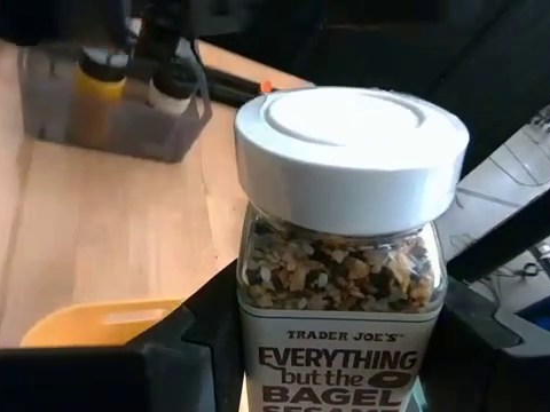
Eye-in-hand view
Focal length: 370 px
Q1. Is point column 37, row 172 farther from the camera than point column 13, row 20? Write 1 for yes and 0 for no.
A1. 1

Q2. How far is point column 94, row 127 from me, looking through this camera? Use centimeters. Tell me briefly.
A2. Close to 41.3 cm.

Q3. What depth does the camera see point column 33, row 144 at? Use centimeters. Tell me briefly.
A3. 40.7 cm from the camera.

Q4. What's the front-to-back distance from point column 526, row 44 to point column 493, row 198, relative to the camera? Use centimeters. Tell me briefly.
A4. 202.5 cm behind.

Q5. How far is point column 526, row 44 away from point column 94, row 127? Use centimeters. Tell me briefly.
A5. About 160.3 cm apart.

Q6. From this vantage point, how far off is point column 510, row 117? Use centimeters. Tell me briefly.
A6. Looks like 170.7 cm.

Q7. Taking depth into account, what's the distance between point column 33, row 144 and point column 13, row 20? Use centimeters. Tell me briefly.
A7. approx 34.5 cm

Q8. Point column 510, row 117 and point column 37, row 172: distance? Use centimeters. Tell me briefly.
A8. That's roughly 194.0 cm.

